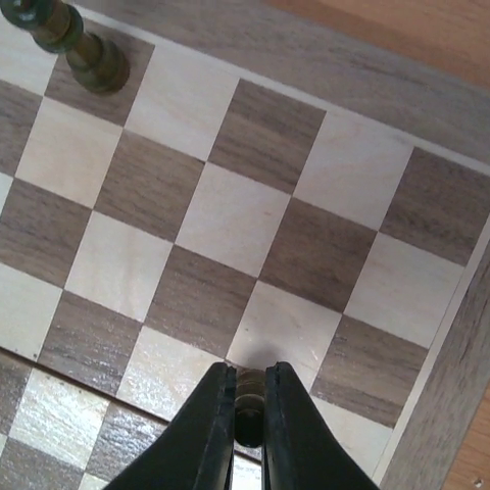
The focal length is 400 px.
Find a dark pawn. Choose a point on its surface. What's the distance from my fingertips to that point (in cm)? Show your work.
Where the fingertips would meet: pixel (254, 379), depth ≈ 9.6 cm
Dark pawn: pixel (98, 63), depth ≈ 12.3 cm
Forward = object depth - fingertip depth = 12.3 - 9.6 = 2.7 cm
Right of the fingertips ≈ -4.8 cm
Down from the fingertips ≈ -8.8 cm
Straight-line distance = √(forward² + right² + down²) = √(2.7² + (-4.8)² + (-8.8)²) = 10.4 cm
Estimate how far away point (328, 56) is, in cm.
12.9
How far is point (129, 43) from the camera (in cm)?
13.4
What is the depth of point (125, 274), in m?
0.14
